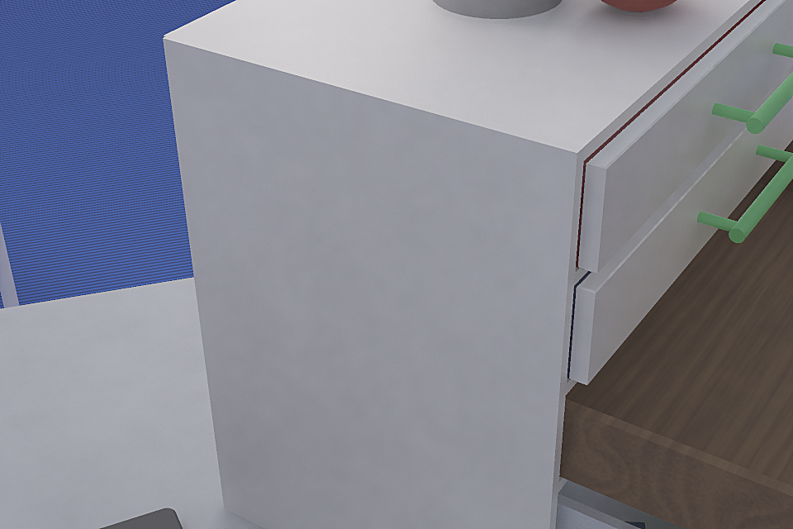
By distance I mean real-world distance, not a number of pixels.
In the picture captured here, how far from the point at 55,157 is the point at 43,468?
7.052ft

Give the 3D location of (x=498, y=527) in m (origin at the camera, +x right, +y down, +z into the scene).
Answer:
(0.068, 0.176, 0.812)

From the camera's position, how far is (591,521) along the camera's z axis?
781mm

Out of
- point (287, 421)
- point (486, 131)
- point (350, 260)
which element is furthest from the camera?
point (287, 421)

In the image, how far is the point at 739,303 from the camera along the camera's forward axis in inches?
36.59

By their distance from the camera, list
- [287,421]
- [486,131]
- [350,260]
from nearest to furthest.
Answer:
1. [486,131]
2. [350,260]
3. [287,421]

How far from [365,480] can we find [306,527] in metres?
0.100

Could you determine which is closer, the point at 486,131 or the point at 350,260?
the point at 486,131

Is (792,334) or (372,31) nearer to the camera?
(372,31)

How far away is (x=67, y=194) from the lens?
2908 mm

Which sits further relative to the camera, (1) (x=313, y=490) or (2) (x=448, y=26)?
(1) (x=313, y=490)

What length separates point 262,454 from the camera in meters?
0.929

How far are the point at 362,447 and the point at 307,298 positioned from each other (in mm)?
120

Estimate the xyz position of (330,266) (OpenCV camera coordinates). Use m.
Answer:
(-0.043, 0.001, 0.784)

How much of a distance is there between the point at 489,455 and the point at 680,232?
0.192m

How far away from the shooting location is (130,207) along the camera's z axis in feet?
9.363

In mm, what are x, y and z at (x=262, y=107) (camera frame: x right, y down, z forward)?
(-83, -97, 750)

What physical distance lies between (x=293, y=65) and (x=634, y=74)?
0.669ft

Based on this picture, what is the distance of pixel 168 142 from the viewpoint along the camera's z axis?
10.255 ft

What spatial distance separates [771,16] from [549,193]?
0.898 ft

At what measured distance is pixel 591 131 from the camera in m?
0.654

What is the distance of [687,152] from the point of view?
2.478 ft

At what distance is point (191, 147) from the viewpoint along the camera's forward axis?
0.806 meters
